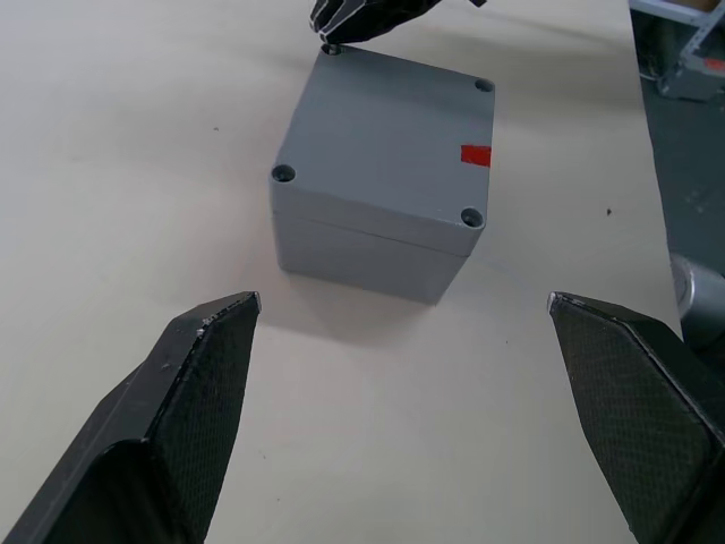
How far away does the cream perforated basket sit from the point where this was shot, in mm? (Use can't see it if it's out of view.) can't see it
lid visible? yes
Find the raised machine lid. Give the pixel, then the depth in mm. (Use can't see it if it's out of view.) can't see it
